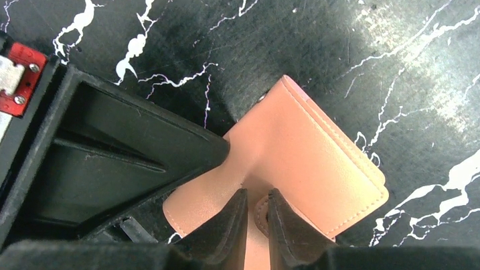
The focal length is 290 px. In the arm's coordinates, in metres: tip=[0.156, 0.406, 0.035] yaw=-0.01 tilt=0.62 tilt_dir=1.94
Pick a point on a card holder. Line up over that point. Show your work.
Card holder: at (294, 154)
Spot straight below the gripper: (257, 193)
Error right in the picture ≈ 0.019 m
Error up in the picture ≈ 0.022 m
Picture right, in the arm's axes = (cos(yaw), sin(yaw)) = (cos(-0.01), sin(-0.01)) = (1.000, -0.010)
Picture up, in the arm's axes = (-sin(yaw), cos(yaw)) = (0.010, 1.000)
Move = error right × picture right + error up × picture up = 0.019 × (1.000, -0.010) + 0.022 × (0.010, 1.000) = (0.019, 0.022) m
New position = tip + move = (0.156, 0.406) + (0.019, 0.022) = (0.175, 0.428) m
Distance to move = √(0.019² + 0.022²) = 0.029 m
Lined up already (within 0.02 m)? 0.029 ≥ 0.02, so no
